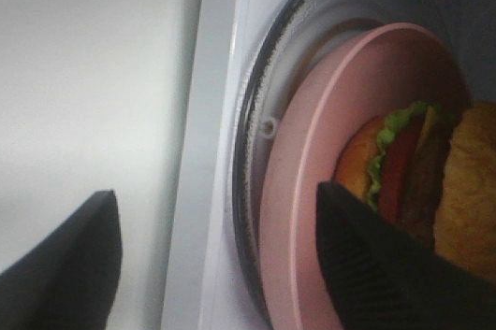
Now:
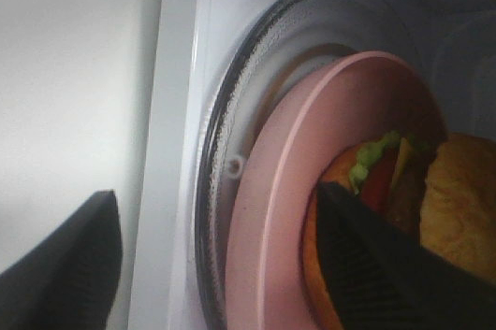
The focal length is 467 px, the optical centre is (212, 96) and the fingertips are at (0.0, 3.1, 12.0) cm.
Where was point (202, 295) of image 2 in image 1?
[240, 252]
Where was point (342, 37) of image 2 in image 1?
[373, 11]
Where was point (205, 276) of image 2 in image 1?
[241, 228]
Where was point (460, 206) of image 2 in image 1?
[482, 163]
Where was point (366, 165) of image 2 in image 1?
[393, 130]
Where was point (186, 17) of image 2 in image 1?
out of view
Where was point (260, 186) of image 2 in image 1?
[291, 149]
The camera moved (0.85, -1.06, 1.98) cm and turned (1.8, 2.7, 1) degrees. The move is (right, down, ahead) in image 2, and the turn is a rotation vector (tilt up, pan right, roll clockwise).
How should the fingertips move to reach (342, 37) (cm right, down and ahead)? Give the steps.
In image 1: (373, 11)
Lens distortion: small
Corrected for the turn = (373, 11) rotated by (-1.8, -2.7, -1) degrees = (347, 25)
Disparity in y = 25 - 37 = -12 px
Pixels from centre = 25 - 96 = -71 px
Depth = (focal length * move down - pixels from centre * move ahead) / disparity = (467 * (-1.06) - (-71) * 1.98) / (-12) = (-495.02 - (-140.58)) / (-12) = -354.44 / (-12) = 29.5 cm
Right of the camera = (x - centre x) * depth / focal length = (342 - 212) * 29.5 / 467 = 8.2 cm
Down from the camera = (y - centre y) * depth / focal length = (37 - 96) * 29.5 / 467 = -3.7 cm
Offset = (right, down, depth) - fingertips = (8.2, -3.7, 29.5) - (0.0, 3.1, 12.0) = (8.2, -6.8, 17.5) cm
Would closing now pinch that exact spot? no
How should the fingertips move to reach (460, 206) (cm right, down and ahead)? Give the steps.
In image 1: (482, 163)
Lens distortion: small
Corrected for the turn = (482, 163) rotated by (-1.8, -2.7, -1) degrees = (456, 172)
Disparity in y = 172 - 206 = -34 px
Pixels from centre = 172 - 96 = 76 px
Depth = (focal length * move down - pixels from centre * move ahead) / disparity = (467 * (-1.06) - 76 * 1.98) / (-34) = (-495.02 - 150.48) / (-34) = -645.5 / (-34) = 19.0 cm
Right of the camera = (x - centre x) * depth / focal length = (460 - 212) * 19.0 / 467 = 10.1 cm
Down from the camera = (y - centre y) * depth / focal length = (206 - 96) * 19.0 / 467 = 4.5 cm
Offset = (right, down, depth) - fingertips = (10.1, 4.5, 19.0) - (0.0, 3.1, 12.0) = (10.1, 1.4, 7.0) cm
Would closing now pinch that exact spot? no
